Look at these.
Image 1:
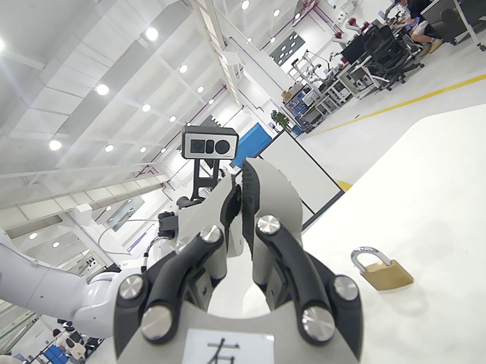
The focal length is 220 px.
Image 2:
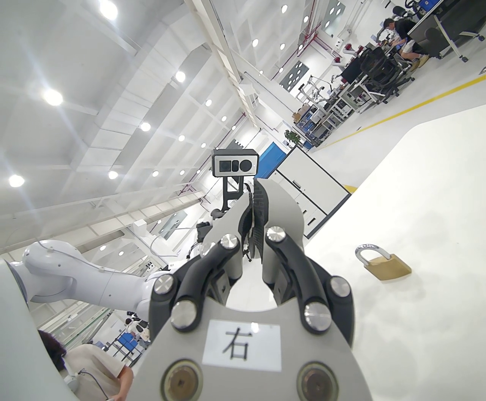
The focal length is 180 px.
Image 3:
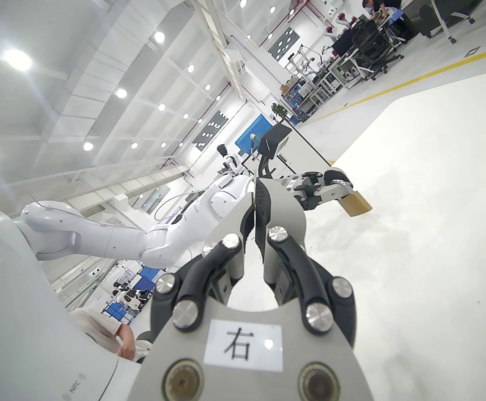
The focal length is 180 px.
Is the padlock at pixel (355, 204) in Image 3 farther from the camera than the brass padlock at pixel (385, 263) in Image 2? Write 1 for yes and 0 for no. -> 1
